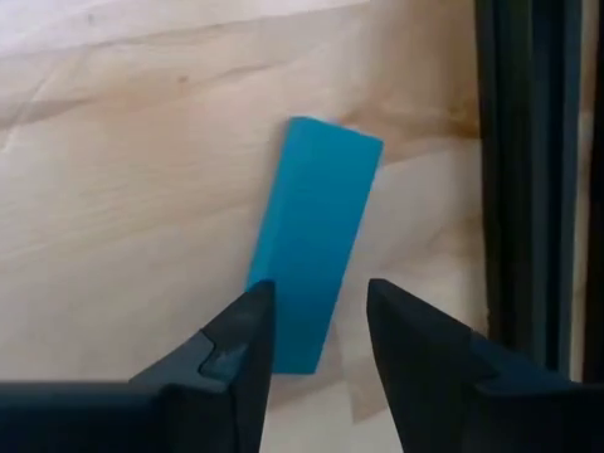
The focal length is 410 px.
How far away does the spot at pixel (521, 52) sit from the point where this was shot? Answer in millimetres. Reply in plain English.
The camera is separated from the spot at pixel (521, 52) by 116 mm.
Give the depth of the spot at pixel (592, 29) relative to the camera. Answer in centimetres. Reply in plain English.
The distance between the lens and the spot at pixel (592, 29) is 13.5 cm.
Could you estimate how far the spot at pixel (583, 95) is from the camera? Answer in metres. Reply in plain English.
The distance from the camera to the spot at pixel (583, 95) is 0.142 m.
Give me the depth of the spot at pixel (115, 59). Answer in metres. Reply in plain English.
In camera coordinates, the spot at pixel (115, 59) has a depth of 0.093 m.
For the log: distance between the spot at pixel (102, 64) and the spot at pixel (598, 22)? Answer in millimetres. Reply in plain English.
A string stretched from the spot at pixel (102, 64) to the spot at pixel (598, 22) would measure 151 mm.
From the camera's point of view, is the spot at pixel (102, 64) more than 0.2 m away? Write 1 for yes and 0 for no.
0
